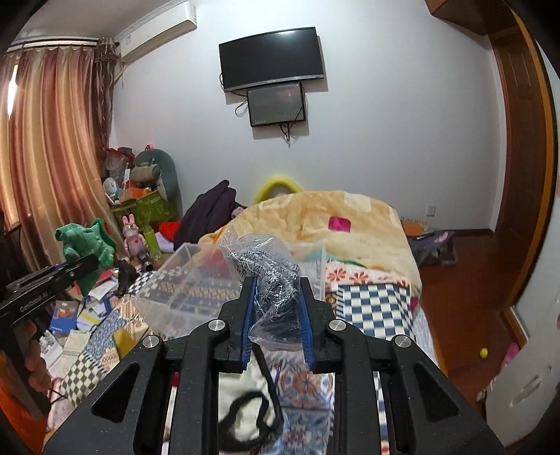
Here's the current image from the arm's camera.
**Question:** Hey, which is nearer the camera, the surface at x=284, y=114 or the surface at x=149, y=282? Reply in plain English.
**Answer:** Going with the surface at x=149, y=282.

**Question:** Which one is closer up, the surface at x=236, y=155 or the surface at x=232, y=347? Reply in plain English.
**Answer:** The surface at x=232, y=347, I think.

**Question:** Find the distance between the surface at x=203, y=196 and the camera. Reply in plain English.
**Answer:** I'd say 43.9 inches.

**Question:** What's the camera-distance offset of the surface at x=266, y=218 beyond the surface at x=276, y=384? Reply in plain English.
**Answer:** Approximately 26.5 inches.

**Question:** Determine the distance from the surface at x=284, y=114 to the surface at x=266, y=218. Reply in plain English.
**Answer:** ~34.7 inches

